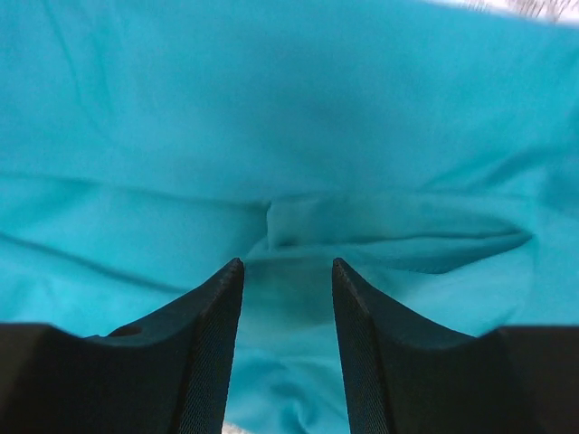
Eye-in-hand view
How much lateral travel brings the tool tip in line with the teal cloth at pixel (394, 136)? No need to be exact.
5 cm right.

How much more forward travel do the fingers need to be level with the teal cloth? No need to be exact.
Roughly 5 cm.

